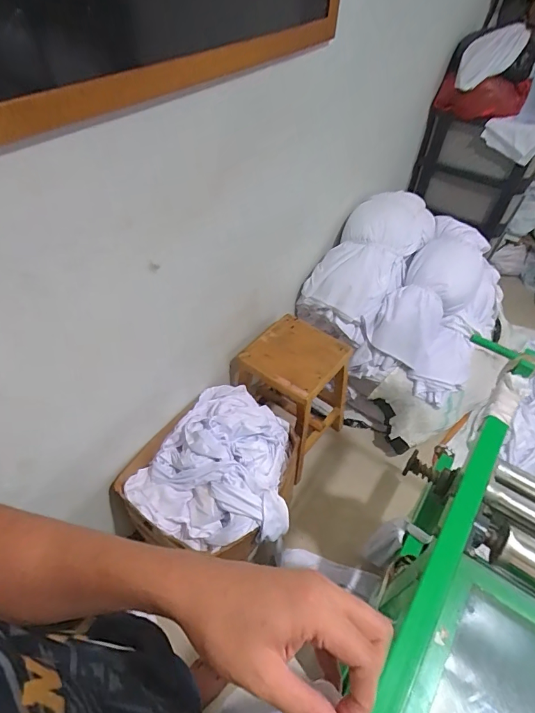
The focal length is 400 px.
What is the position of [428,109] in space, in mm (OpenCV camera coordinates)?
(693, -1062, 1737)

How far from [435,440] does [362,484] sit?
35.6 centimetres

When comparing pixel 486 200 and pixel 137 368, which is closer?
pixel 137 368

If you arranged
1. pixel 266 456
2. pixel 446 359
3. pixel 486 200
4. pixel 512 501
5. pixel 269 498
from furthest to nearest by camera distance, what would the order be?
1. pixel 486 200
2. pixel 446 359
3. pixel 266 456
4. pixel 269 498
5. pixel 512 501

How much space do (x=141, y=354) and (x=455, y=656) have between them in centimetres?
87.5

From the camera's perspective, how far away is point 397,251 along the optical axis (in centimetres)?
151.0

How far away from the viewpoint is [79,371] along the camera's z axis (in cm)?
94.5

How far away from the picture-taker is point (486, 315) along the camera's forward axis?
157.0 centimetres

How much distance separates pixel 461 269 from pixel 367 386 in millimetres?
565

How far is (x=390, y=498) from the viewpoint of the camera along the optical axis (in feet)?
5.162

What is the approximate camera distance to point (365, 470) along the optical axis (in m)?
1.646

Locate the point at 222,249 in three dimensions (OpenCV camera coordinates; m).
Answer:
(-0.129, -0.307, 1.157)

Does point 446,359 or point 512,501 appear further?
point 446,359

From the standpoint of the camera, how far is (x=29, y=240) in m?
0.630

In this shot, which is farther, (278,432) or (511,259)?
(511,259)

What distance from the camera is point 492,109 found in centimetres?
161.6

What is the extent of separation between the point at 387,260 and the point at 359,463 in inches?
32.21

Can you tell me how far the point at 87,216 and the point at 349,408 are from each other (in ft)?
4.411

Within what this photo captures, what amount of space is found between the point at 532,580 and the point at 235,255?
1102 millimetres

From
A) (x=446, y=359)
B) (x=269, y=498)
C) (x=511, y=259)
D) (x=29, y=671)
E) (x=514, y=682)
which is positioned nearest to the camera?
(x=29, y=671)

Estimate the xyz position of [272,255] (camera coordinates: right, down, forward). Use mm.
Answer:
(18, -378, 1504)

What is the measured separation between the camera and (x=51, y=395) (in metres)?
0.891

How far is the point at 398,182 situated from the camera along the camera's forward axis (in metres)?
1.933
